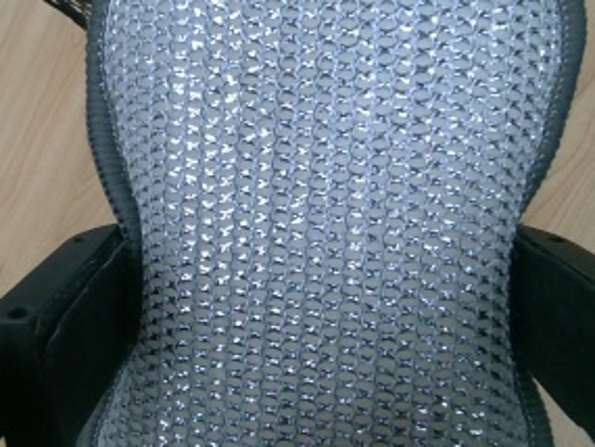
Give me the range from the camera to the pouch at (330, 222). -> 7.7 cm
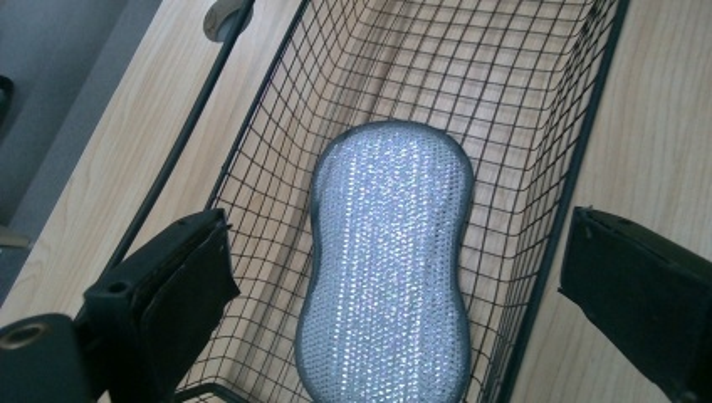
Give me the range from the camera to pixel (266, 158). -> 26.1 cm
